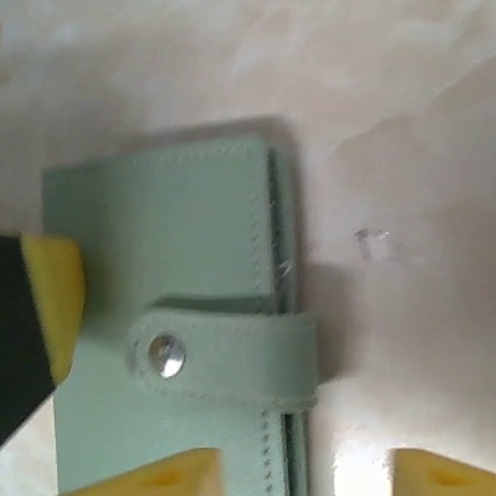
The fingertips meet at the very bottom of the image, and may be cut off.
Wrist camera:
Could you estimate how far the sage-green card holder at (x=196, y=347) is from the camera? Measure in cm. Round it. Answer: Roughly 14 centimetres.
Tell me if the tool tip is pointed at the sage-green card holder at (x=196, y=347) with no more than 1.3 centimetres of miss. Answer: No.
